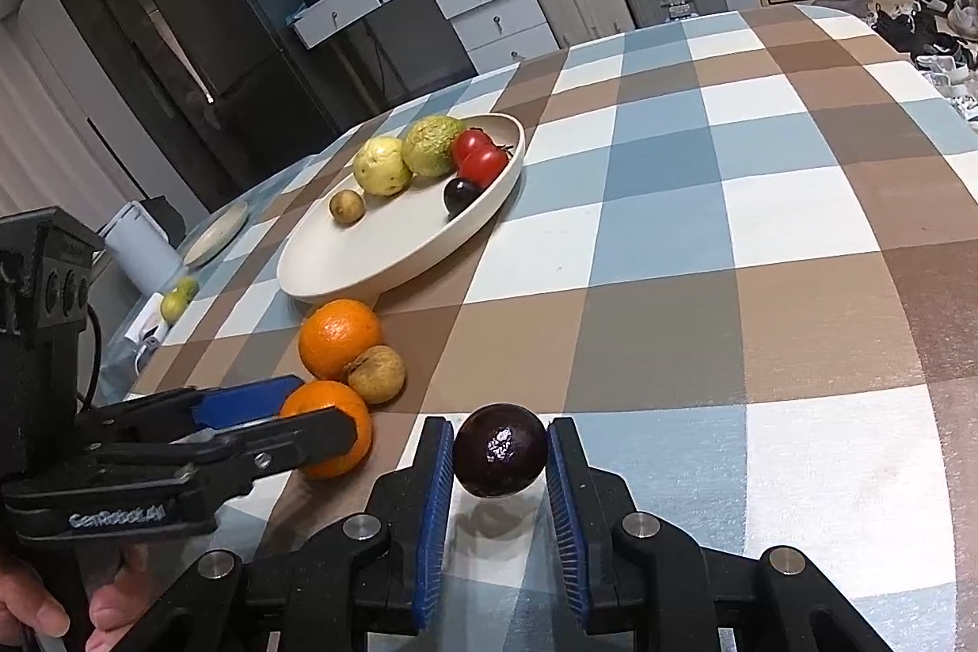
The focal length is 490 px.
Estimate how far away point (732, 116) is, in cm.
26.0
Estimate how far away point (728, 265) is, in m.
0.185
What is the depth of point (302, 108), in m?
1.988
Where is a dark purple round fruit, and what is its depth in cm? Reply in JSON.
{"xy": [503, 445], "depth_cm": 11.5}
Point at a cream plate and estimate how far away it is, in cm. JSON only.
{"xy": [336, 266], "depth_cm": 33.8}
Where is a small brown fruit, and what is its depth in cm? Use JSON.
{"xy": [375, 374], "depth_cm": 20.9}
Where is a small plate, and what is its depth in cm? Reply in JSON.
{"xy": [226, 227], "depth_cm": 93.2}
